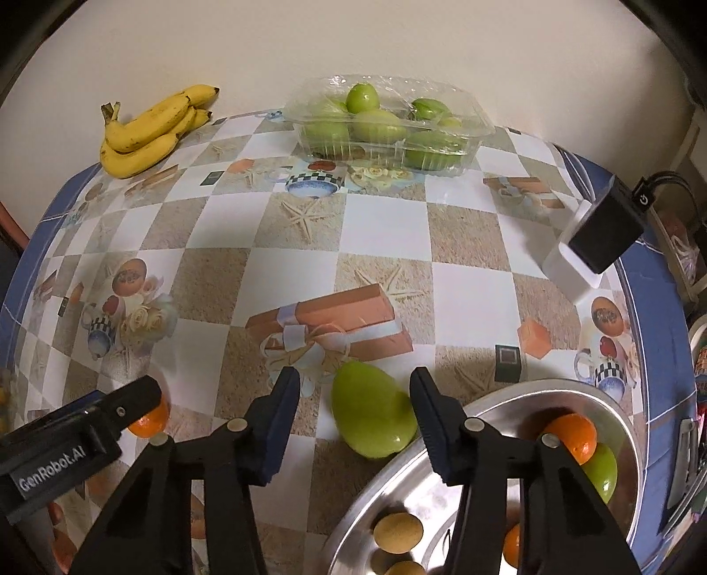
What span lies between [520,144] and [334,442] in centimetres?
39.0

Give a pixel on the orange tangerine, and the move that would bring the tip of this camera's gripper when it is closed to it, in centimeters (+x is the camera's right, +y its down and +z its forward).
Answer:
[150, 422], offset (-12.4, 3.5, -1.0)

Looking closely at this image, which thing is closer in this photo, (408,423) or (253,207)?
(408,423)

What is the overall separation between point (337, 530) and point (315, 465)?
0.04 meters

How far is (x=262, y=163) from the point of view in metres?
0.24

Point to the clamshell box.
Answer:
[389,124]

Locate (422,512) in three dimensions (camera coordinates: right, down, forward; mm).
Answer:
(39, 116, 115)

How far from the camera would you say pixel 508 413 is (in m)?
0.12

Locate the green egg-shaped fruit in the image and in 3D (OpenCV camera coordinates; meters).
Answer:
[374, 411], at (0.010, 0.048, 0.114)

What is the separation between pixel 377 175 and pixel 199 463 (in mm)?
239

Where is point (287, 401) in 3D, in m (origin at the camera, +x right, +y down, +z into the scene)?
(-0.024, 0.036, 0.095)

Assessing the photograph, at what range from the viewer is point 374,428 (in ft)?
0.37

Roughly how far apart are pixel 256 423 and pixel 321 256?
5.15 inches

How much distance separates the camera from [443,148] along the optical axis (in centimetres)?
19.4

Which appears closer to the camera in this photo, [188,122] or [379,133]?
[379,133]

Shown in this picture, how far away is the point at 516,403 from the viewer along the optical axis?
11.5cm

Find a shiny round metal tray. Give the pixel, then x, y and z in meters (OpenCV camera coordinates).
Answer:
[410,491], at (0.031, 0.100, 0.118)

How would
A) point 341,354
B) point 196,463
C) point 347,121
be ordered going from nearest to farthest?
1. point 196,463
2. point 341,354
3. point 347,121

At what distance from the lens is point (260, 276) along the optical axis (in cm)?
18.1

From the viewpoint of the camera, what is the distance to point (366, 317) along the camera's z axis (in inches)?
6.60

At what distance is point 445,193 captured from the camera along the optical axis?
0.703ft

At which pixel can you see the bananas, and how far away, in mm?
[150,128], 227 mm
